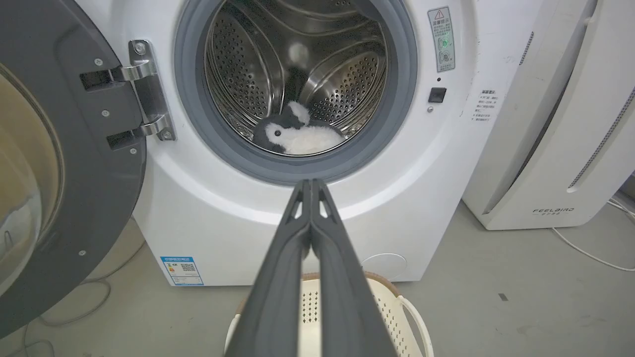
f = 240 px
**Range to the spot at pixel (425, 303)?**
about 22.7 inches

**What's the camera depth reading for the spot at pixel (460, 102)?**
about 13.9 inches

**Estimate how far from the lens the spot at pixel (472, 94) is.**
about 13.4 inches

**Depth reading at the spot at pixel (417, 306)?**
about 22.5 inches

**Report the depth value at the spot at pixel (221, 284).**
about 22.3 inches

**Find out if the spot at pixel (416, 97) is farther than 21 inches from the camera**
nope

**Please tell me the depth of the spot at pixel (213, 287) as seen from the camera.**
about 23.5 inches

